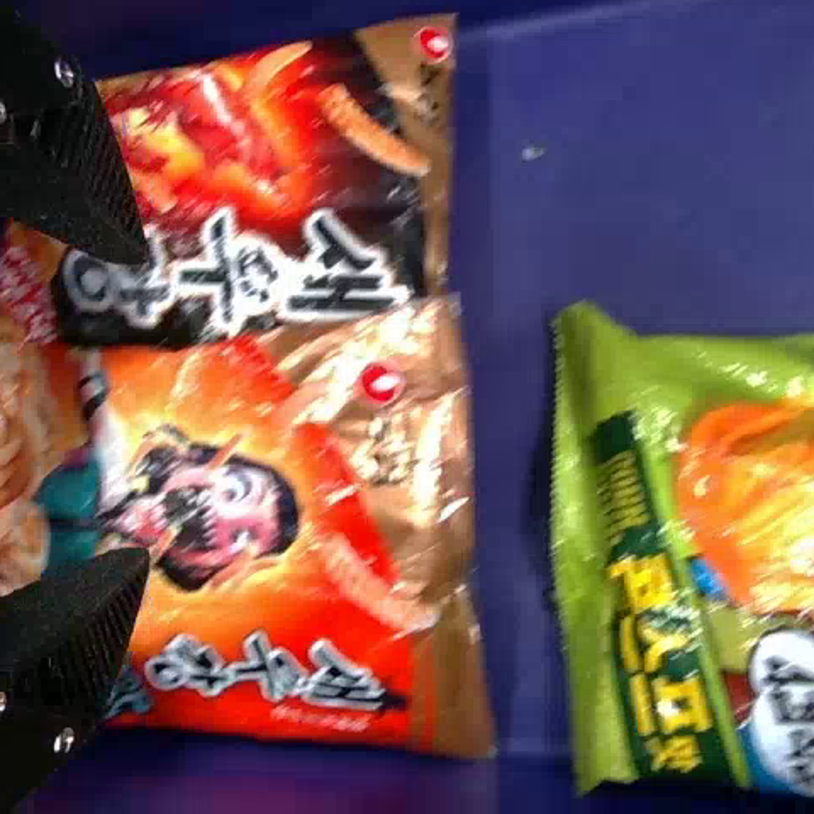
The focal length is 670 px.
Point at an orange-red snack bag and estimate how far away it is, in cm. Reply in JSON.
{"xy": [285, 473], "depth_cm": 22.9}
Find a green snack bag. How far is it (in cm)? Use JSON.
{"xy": [745, 482], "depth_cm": 20.1}
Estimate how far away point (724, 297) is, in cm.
25.2
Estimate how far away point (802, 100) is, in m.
0.251
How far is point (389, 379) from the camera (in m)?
0.223
